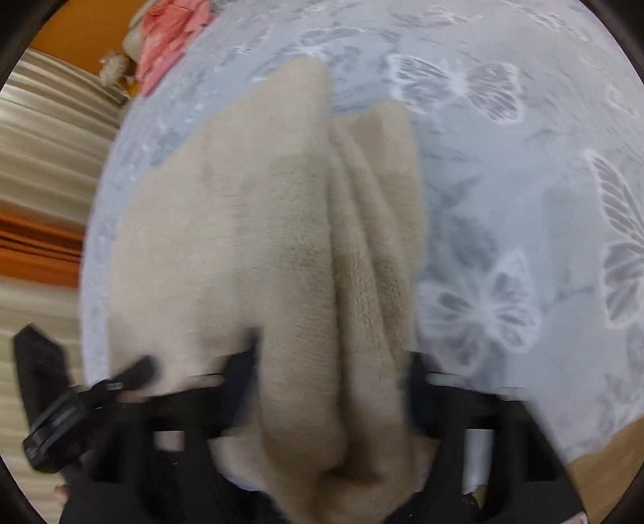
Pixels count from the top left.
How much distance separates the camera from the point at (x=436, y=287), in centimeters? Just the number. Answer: 11.8
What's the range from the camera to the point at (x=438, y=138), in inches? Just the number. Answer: 5.1
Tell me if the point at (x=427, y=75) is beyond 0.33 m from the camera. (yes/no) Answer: no
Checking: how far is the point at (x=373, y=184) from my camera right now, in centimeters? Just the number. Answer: 12.9
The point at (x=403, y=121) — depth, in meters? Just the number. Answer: 0.137
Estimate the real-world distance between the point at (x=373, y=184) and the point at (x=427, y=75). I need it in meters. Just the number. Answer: 0.119
